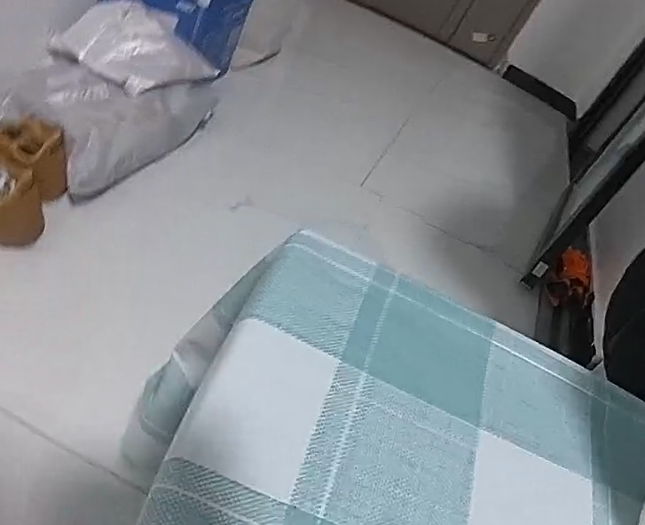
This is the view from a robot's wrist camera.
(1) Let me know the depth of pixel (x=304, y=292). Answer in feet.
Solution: ~0.8 feet
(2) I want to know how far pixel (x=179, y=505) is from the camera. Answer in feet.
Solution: ~0.5 feet
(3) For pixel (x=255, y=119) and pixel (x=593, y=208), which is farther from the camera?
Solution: pixel (x=255, y=119)
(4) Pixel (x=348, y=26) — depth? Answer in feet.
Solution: ~6.5 feet
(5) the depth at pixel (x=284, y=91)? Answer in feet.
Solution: ~4.5 feet
